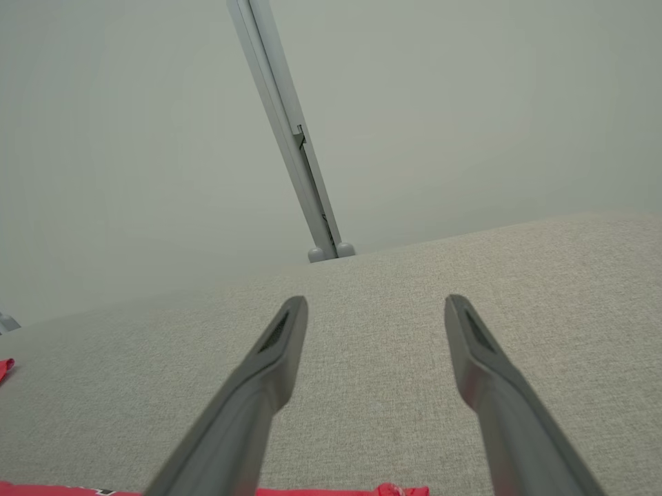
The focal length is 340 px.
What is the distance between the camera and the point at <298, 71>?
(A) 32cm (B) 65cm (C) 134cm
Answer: (B) 65cm
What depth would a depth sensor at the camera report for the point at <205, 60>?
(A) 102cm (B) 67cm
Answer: (B) 67cm
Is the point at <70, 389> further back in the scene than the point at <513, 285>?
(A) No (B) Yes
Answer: (B) Yes
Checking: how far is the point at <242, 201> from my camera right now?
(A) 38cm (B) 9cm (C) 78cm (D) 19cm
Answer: (C) 78cm
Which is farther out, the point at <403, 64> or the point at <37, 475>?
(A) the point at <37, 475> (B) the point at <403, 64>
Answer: (B) the point at <403, 64>
